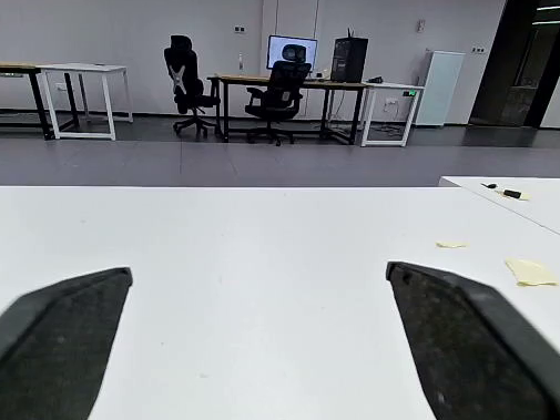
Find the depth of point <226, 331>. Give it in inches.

7.6 in

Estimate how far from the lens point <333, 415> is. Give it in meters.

0.154 m

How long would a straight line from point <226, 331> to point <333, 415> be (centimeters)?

7.4 cm

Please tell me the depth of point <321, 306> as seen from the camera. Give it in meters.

0.221 m

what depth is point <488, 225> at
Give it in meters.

0.367 m

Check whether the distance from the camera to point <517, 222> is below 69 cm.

Yep

